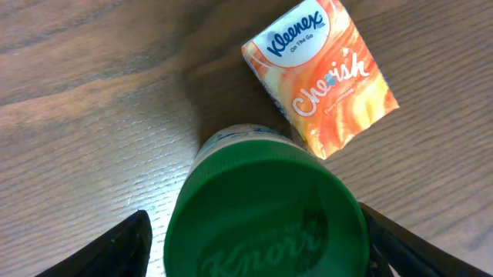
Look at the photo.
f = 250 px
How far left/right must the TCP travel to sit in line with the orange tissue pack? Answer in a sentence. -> For the fingers to line up with the orange tissue pack, the hand should shift 1.5 in right.
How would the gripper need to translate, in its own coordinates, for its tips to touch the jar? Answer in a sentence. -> Relative to the jaws and in their own frame, the jar is 0.3 in right, 0.8 in up and 0.5 in back.
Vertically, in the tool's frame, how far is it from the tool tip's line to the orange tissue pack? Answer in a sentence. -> According to the wrist camera, the orange tissue pack sits relative to the claw's center line at 1.9 in up.
